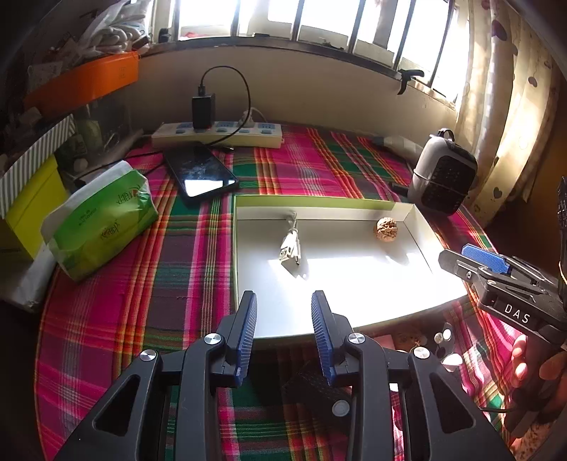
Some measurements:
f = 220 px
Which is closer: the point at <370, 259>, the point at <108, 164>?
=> the point at <370, 259>
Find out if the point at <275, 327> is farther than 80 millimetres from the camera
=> yes
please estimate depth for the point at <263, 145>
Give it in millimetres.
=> roughly 373 millimetres
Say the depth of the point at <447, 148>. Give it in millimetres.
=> roughly 236 millimetres
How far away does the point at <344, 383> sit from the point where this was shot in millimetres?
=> roughly 65 millimetres
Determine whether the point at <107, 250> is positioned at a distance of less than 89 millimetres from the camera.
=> no
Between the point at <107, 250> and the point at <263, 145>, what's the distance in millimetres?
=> roughly 310 millimetres
